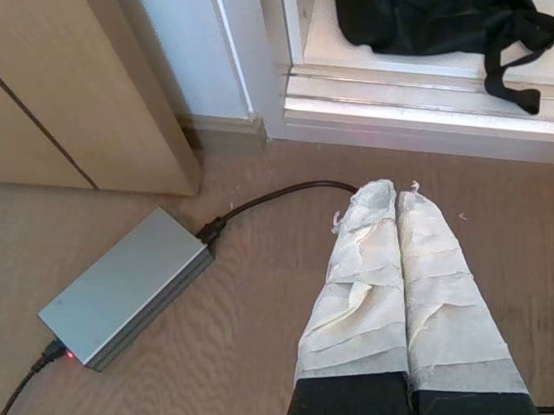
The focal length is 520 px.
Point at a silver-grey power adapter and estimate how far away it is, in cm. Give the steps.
Location: (97, 314)
Opposite edges: (65, 346), (185, 229)
Span in the image = sqrt((185 - 65)^2 + (346 - 229)^2) = 168 px
Real span ≈ 21.8 cm
Distance from the camera = focal length * real span / span in the image = 520 * 21.8 / 168 = 67.5 cm
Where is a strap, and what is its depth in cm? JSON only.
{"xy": [534, 27], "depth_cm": 80.3}
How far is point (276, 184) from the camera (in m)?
0.838
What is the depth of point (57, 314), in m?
0.692
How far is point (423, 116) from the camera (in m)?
0.807
